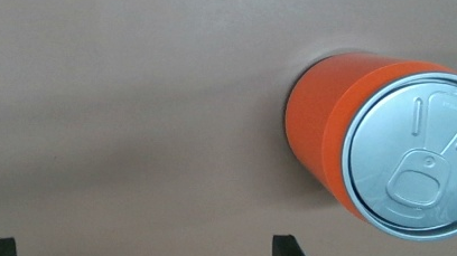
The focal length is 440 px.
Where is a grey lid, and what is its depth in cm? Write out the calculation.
Pixel: (431, 145)
Edge pixels: (429, 73), (429, 238)
Span in the image = 238 - 73 = 165 px
Real span: about 16.2 cm
Distance from the camera = focal length * real span / span in the image = 440 * 16.2 / 165 = 43.2 cm
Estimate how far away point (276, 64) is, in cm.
60.5
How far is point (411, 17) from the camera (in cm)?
59.1
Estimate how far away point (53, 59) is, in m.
0.612
